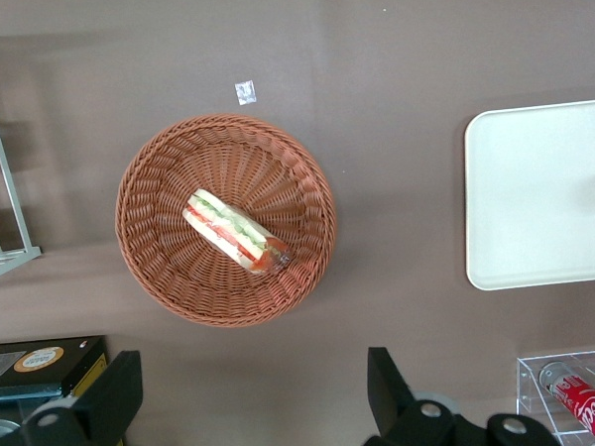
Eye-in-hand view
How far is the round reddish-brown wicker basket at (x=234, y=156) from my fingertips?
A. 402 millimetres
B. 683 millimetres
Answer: A
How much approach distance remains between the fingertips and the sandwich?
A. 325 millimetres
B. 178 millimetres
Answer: A
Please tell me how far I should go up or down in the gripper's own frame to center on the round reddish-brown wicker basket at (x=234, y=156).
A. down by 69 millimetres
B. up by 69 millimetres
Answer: B
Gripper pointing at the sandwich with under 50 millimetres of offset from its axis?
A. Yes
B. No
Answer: B
